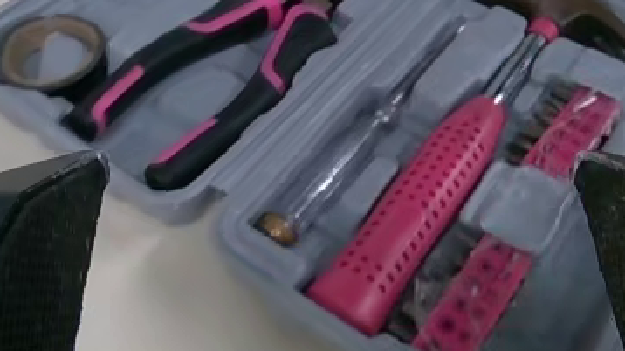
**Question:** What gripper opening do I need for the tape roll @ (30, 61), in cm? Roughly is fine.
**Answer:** Approximately 4 cm.

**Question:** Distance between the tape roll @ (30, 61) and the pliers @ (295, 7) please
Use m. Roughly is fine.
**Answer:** Looks like 0.11 m.

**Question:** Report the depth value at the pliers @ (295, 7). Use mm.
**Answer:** Close to 278 mm.

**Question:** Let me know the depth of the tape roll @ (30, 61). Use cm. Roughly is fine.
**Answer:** Roughly 27 cm from the viewpoint.

